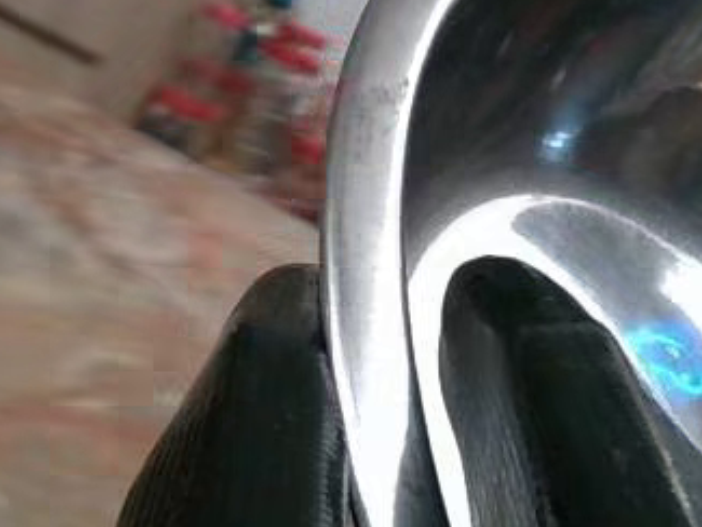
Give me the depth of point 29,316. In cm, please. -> 44.8 centimetres
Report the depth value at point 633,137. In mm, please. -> 166 millimetres
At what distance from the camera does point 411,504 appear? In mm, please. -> 71 millimetres
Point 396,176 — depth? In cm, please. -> 8.4 centimetres
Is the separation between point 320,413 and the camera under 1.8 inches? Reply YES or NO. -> NO
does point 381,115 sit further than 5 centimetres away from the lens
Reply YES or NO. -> YES
